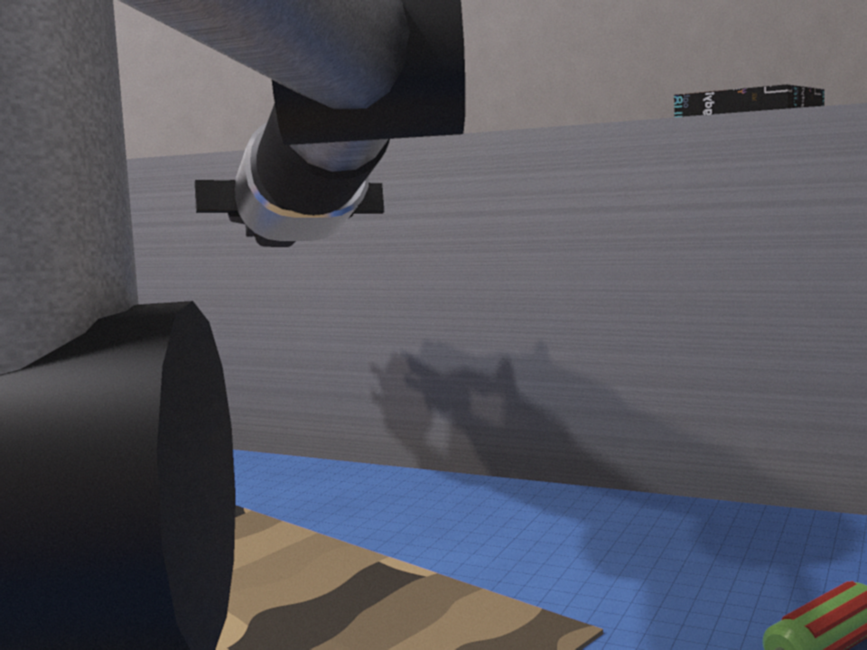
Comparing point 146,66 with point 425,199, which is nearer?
point 425,199

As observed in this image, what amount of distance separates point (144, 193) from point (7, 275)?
2.355 ft

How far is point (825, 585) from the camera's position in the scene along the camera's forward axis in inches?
18.89

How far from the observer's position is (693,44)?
2969 millimetres

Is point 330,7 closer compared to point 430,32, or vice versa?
point 330,7

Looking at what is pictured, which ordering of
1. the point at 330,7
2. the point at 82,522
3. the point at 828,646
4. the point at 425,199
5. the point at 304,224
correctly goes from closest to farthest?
the point at 82,522 < the point at 330,7 < the point at 828,646 < the point at 304,224 < the point at 425,199

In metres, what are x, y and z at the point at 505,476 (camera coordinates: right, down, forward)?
(0.055, 0.117, 0.733)

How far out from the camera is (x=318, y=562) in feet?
1.770

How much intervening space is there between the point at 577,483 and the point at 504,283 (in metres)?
0.158

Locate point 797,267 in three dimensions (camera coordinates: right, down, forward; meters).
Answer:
(0.233, -0.037, 0.610)

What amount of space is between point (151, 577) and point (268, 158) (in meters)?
0.356

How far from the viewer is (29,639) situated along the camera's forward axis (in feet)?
0.526

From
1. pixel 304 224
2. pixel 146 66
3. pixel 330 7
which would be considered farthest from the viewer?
pixel 146 66

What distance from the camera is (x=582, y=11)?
284.1cm

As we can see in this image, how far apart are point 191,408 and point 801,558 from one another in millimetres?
425

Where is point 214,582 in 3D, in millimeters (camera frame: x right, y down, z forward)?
(-44, 52, 192)

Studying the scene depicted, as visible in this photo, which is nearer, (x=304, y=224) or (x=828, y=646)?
(x=828, y=646)

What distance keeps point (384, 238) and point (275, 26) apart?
463 millimetres

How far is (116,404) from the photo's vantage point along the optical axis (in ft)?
0.520

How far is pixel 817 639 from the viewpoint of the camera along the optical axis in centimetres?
39.4

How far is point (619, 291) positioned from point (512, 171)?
0.379 ft

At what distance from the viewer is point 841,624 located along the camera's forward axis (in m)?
0.405

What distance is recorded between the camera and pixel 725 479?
65.6 cm
